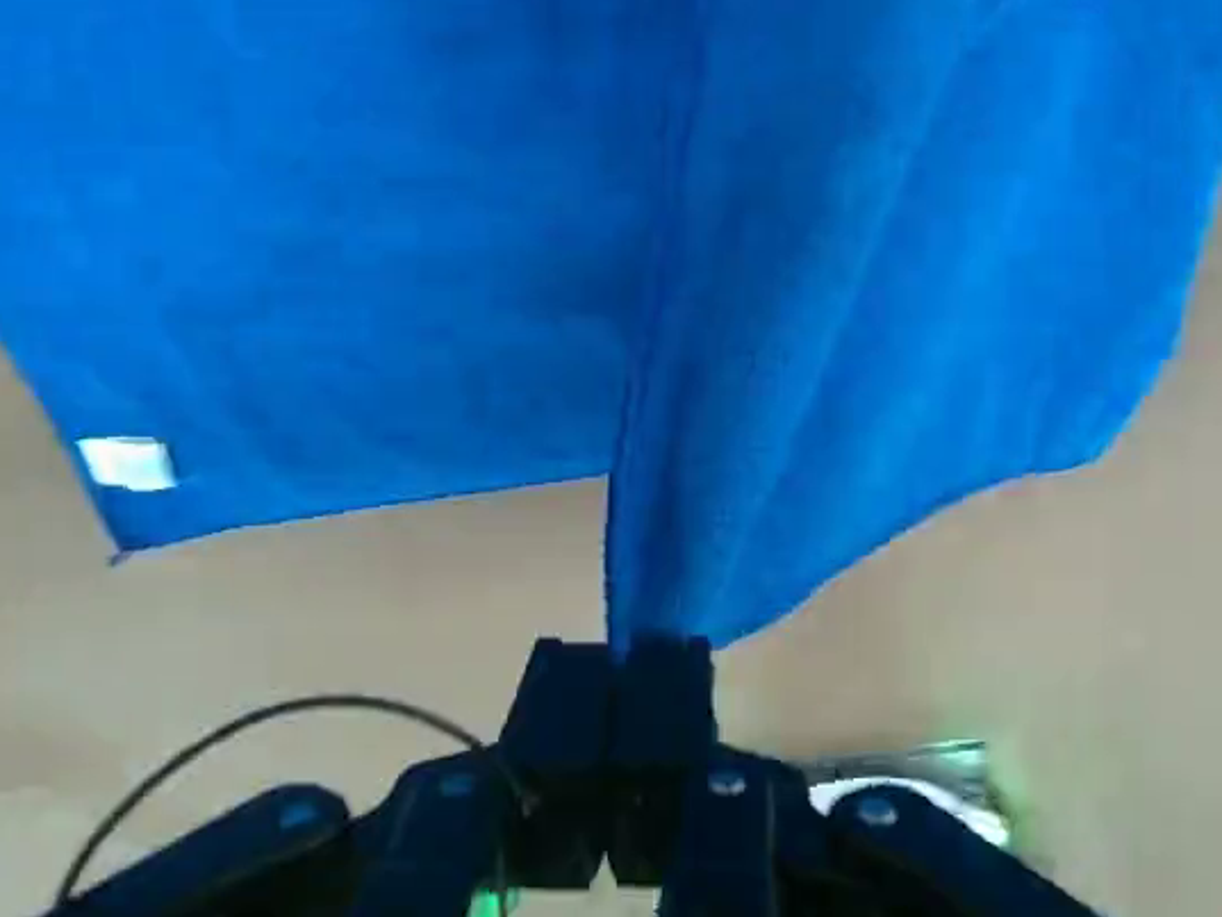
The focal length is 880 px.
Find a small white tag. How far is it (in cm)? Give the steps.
Position in the image: (128, 460)
Edge pixels: (85, 464), (171, 464)
Span in pixels = 171 - 85 = 86 px
True span: about 3.5 cm
Depth = focal length * true span / span in pixels = 880 * 3.5 / 86 = 35.8 cm
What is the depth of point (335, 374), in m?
0.346
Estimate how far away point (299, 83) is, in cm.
28.1
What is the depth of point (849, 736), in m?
0.506
